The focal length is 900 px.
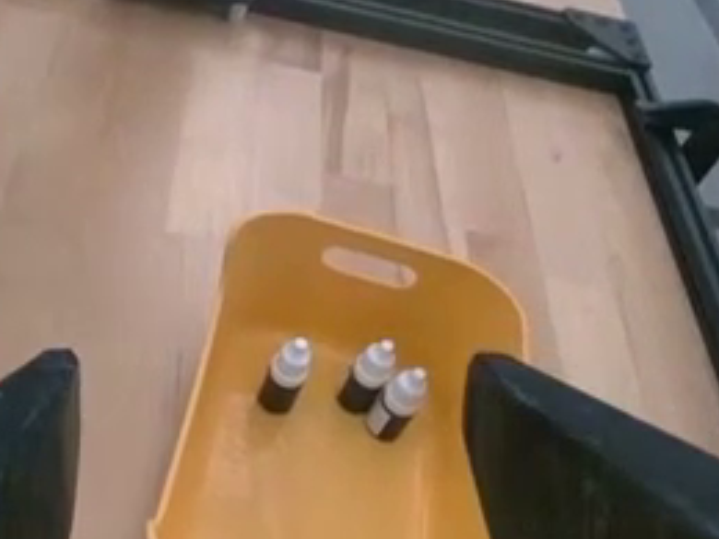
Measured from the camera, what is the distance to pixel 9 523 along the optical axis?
0.240 ft

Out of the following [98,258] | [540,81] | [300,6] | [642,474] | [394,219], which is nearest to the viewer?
[642,474]

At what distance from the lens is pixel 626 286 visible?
61.2 cm

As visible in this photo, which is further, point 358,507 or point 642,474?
point 358,507

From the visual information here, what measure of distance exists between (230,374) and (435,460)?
0.359 ft

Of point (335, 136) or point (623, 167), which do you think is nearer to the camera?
point (335, 136)

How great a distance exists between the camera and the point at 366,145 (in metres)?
0.625

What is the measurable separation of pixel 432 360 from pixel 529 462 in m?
0.394

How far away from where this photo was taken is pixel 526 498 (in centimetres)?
9.4

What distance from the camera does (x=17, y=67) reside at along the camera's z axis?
56.3 centimetres

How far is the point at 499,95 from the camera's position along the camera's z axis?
0.716m

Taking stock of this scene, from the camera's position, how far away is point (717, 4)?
310.4cm

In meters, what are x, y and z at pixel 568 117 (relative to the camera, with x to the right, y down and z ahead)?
(0.154, -0.116, 0.724)

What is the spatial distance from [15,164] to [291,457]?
239mm

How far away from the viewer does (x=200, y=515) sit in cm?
40.1

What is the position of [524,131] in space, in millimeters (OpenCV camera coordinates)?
(117, -102, 694)

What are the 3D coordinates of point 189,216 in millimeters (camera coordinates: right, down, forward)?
(-101, -31, 525)

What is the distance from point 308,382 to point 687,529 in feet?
1.329

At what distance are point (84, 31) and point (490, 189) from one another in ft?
0.995

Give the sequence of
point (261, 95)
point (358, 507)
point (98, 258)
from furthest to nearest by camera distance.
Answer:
point (261, 95) → point (98, 258) → point (358, 507)

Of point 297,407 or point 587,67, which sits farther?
point 587,67

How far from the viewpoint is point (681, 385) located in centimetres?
56.7

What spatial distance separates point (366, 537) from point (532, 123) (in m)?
0.386
